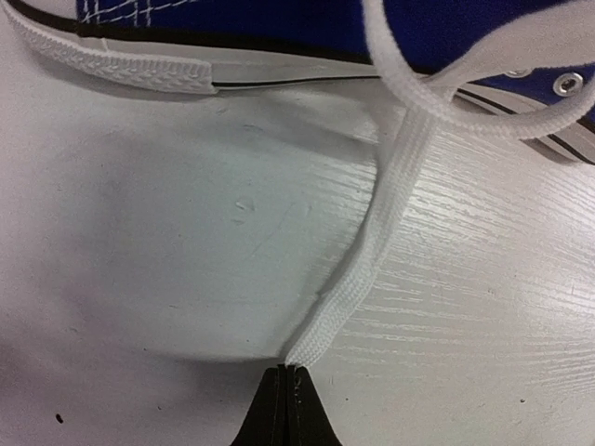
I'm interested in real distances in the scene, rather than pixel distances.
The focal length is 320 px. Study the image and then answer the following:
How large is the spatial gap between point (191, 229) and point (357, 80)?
0.068 m

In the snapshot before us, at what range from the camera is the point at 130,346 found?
9.2 centimetres

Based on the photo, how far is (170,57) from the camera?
65 millimetres

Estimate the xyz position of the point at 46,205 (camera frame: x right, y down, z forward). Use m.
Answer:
(-0.084, -0.004, 0.088)

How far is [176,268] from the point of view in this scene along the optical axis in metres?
0.091

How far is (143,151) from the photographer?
0.088m

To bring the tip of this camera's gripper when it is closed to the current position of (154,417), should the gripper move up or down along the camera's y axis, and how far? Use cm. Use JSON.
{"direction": "down", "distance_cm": 2.3}

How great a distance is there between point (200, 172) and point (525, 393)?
0.166m

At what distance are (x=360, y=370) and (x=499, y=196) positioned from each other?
7.8cm

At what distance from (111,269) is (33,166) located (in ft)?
0.159

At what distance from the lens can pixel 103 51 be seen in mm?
62

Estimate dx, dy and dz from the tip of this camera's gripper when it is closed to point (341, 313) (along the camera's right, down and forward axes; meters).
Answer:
(0.016, -0.022, 0.001)

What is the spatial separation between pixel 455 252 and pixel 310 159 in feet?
0.186

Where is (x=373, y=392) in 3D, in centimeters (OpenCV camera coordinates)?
(3.0, 6.2, 9.7)

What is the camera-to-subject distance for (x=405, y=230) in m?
0.094

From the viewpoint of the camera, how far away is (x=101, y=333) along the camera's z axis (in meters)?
0.091

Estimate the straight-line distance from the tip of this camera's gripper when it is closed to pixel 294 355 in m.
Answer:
0.008

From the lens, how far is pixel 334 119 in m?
0.091

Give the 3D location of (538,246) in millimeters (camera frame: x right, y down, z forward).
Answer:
(98, 12, 98)

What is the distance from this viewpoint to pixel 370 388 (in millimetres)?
97

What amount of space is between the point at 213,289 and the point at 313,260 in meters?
0.032

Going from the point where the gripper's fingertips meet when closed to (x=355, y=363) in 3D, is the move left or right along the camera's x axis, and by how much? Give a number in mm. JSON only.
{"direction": "right", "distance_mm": 22}
